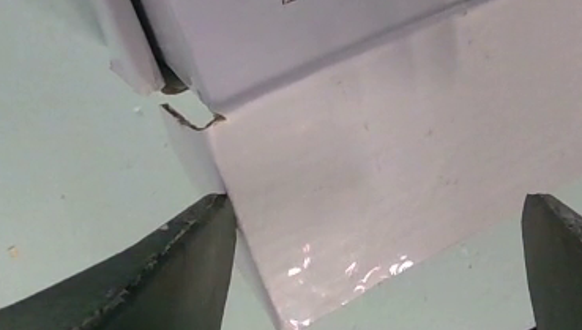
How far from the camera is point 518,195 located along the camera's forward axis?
0.18 metres

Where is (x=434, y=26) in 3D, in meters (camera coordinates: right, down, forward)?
(0.033, -0.032, 0.151)

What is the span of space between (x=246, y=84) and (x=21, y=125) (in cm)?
10.7

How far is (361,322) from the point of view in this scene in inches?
11.99

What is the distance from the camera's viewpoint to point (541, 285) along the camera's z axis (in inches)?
4.97

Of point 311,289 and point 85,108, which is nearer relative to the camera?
point 311,289

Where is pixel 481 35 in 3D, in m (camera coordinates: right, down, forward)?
(0.046, -0.031, 0.157)

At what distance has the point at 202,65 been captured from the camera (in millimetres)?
140

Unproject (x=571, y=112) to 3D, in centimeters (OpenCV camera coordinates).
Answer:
(7.7, -1.4, 17.8)

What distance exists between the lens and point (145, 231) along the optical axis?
249 mm

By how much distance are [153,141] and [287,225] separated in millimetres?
95

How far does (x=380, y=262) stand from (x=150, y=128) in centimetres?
10.2

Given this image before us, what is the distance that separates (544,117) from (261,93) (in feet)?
0.26

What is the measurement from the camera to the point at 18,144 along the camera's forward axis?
0.733 feet

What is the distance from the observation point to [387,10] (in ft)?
0.49

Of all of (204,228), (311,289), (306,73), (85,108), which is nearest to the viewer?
(204,228)

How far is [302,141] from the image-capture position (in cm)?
15.2

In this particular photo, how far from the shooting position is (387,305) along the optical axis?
30.7 cm

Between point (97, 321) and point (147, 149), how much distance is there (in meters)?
0.16

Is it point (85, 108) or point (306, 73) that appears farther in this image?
point (85, 108)

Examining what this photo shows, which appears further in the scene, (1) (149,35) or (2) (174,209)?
(2) (174,209)

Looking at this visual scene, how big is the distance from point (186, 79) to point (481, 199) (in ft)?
0.27

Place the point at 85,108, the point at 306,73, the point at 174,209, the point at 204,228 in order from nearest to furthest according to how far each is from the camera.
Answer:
the point at 204,228
the point at 306,73
the point at 85,108
the point at 174,209
